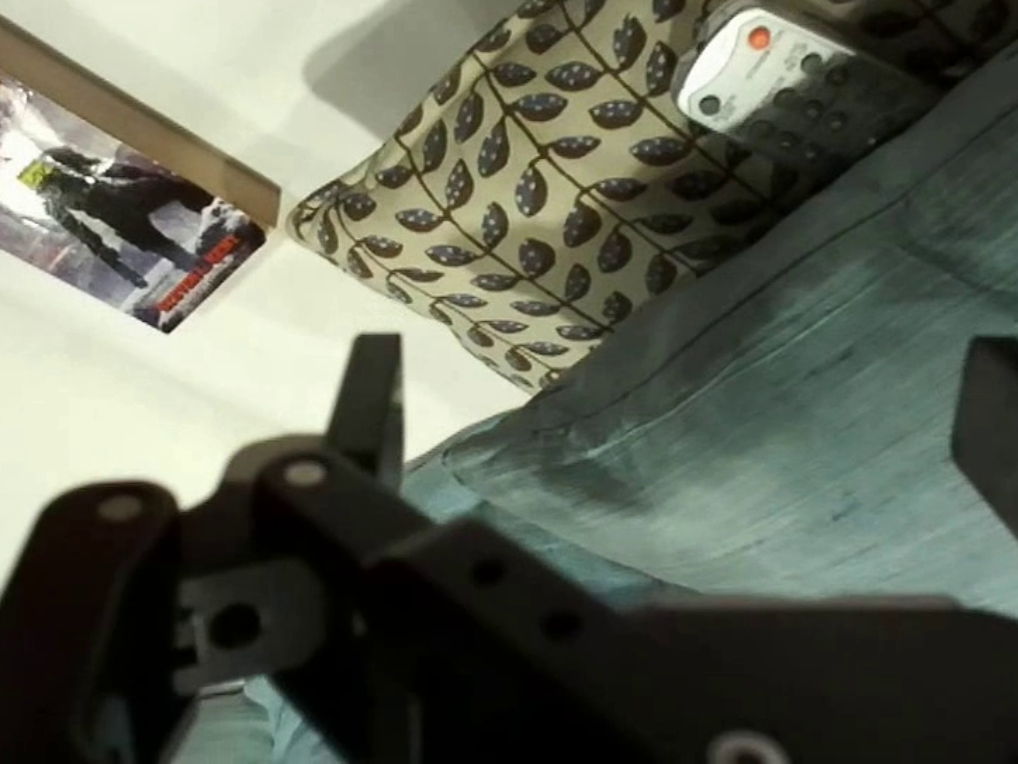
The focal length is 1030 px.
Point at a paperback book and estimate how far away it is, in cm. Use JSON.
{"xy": [66, 187], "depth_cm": 51.5}
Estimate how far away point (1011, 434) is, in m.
0.143
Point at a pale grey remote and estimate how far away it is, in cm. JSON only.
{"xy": [797, 89], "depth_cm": 34.9}
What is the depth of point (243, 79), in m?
0.501
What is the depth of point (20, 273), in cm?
56.4
